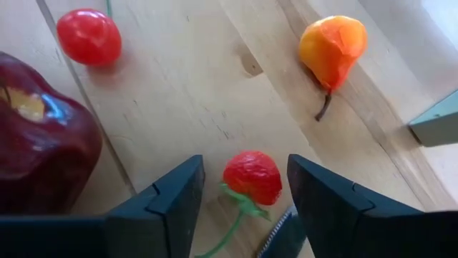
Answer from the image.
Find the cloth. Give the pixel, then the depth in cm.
I can't find the cloth in this picture.
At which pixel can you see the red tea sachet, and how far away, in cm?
The camera can't see the red tea sachet from here.
